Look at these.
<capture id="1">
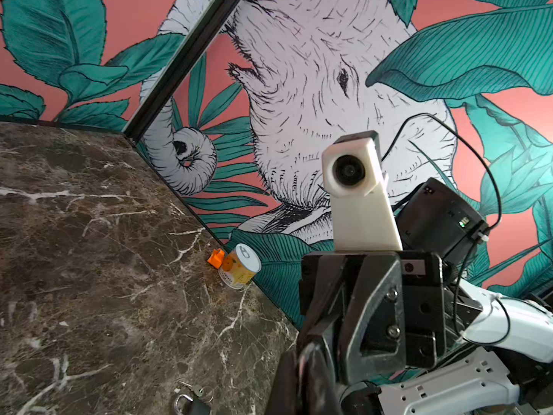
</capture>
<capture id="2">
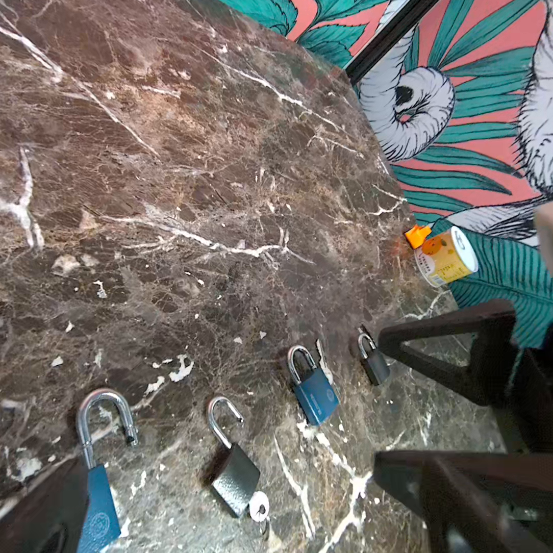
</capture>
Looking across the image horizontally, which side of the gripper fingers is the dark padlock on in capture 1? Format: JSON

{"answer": "left"}

